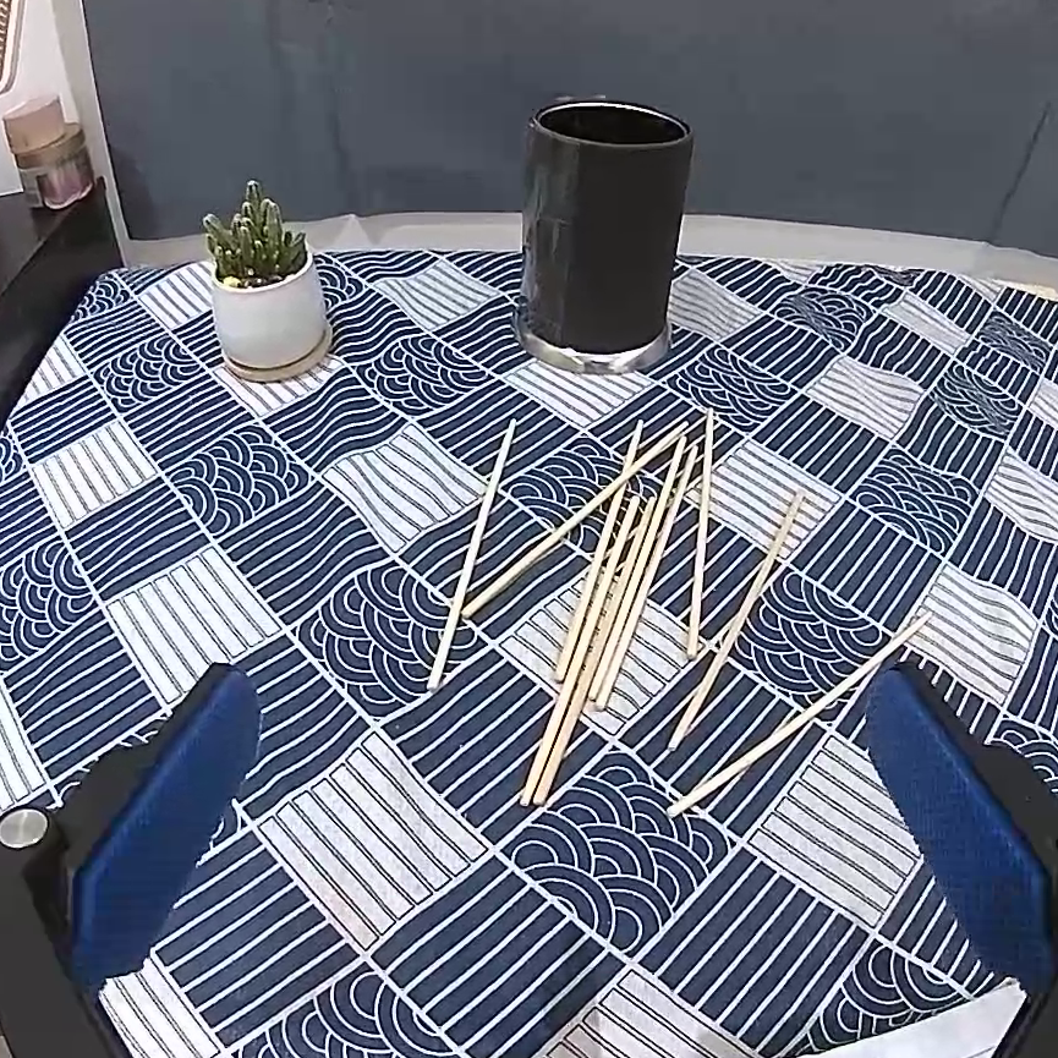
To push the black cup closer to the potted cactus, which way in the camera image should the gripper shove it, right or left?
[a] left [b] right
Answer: [a] left
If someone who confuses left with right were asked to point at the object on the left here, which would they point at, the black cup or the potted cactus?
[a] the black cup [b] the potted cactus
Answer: [a] the black cup
